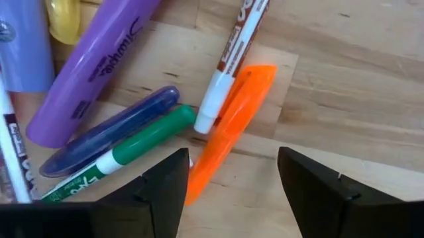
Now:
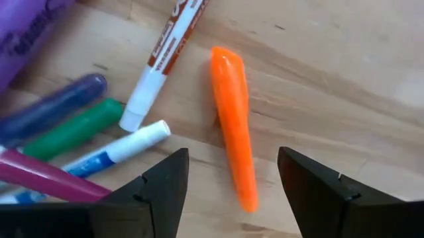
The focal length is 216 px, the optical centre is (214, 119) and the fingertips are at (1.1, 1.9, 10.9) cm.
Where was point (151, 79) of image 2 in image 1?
[222, 82]
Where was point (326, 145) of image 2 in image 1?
[402, 134]
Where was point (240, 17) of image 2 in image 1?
[300, 11]
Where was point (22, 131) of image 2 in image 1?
[109, 138]
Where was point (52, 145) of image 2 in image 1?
[135, 149]
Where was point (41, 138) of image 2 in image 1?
[125, 144]
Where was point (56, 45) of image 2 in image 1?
[134, 61]
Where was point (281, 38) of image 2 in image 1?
[346, 27]
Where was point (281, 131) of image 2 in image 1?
[348, 123]
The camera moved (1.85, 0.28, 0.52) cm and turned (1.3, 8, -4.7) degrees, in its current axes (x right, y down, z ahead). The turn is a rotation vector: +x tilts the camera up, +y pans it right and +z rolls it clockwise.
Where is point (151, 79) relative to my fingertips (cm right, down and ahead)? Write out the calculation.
Match in image 1: (222, 82)
Lens distortion: small
Corrected for the turn = (222, 82) rotated by (-1.3, -8, 4.7) degrees = (195, 86)
Disparity in x = 195 - 151 = 44 px
Pixels from centre = 195 - 214 = -19 px
Depth = (focal length * move right - pixels from centre * move ahead) / disparity = (216 * 1.85 - (-19) * 0.52) / 44 = (399.6 - (-9.88)) / 44 = 409.48 / 44 = 9.3 cm
Right of the camera = (x - centre x) * depth / focal length = (151 - 214) * 9.3 / 216 = -2.7 cm
Down from the camera = (y - centre y) * depth / focal length = (79 - 119) * 9.3 / 216 = -1.7 cm
Offset = (right, down, depth) - fingertips = (-2.7, -1.7, 9.3) - (1.1, 1.9, 10.9) = (-3.8, -3.6, -1.6) cm
Would the fingertips close on that exact spot? no
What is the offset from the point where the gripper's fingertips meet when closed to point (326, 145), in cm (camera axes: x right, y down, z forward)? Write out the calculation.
Match in image 1: (402, 134)
Lens distortion: small
Corrected for the turn = (402, 134) rotated by (-1.3, -8, 4.7) degrees = (353, 150)
Disparity in x = 353 - 326 = 27 px
Pixels from centre = 353 - 214 = 139 px
Depth = (focal length * move right - pixels from centre * move ahead) / disparity = (216 * 1.85 - 139 * 0.52) / 27 = (399.6 - 72.28) / 27 = 327.32 / 27 = 12.1 cm
Right of the camera = (x - centre x) * depth / focal length = (326 - 214) * 12.1 / 216 = 6.3 cm
Down from the camera = (y - centre y) * depth / focal length = (145 - 119) * 12.1 / 216 = 1.5 cm
Offset = (right, down, depth) - fingertips = (6.3, 1.5, 12.1) - (1.1, 1.9, 10.9) = (5.2, -0.4, 1.2) cm
Would the fingertips close on that exact spot? no
